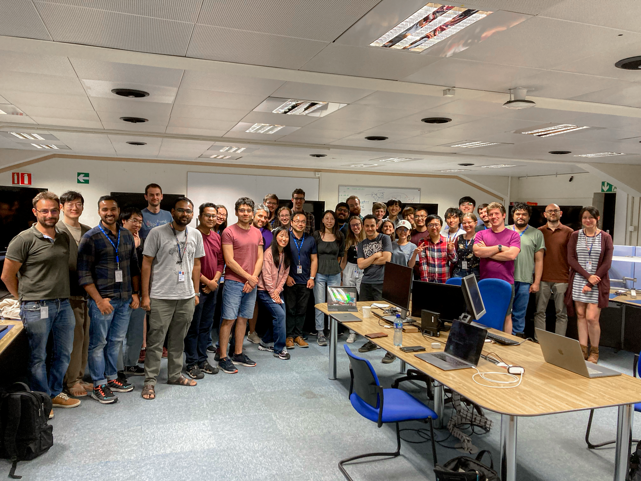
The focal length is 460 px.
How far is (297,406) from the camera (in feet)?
12.6

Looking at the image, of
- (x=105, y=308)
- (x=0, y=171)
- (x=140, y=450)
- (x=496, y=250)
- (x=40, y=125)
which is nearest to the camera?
(x=140, y=450)

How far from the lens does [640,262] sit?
20.3 feet

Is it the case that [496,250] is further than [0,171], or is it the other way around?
[0,171]

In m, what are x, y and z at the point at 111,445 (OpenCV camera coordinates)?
(-1.44, 1.41, 3.13)

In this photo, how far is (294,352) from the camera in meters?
5.36

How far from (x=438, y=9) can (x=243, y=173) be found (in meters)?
9.04

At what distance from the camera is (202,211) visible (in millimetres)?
4574

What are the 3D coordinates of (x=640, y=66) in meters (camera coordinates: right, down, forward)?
(2.39, -1.30, 3.39)

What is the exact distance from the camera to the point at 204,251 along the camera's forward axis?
14.1 feet

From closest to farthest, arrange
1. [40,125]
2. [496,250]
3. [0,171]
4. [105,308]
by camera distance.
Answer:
[105,308] < [496,250] < [40,125] < [0,171]

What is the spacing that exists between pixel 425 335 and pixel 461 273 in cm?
187

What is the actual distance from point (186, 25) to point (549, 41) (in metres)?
2.36

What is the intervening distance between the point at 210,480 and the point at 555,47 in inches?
141

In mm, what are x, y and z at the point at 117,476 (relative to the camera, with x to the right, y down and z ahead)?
(-1230, 1430, 2758)

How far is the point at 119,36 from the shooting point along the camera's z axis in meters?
3.07

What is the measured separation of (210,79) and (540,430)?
3894mm

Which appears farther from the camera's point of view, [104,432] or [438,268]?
[438,268]

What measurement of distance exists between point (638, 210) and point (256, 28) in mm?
11441

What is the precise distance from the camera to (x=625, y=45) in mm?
3051

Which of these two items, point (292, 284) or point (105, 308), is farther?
point (292, 284)

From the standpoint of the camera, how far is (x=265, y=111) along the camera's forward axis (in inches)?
206

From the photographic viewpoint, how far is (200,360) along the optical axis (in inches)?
184
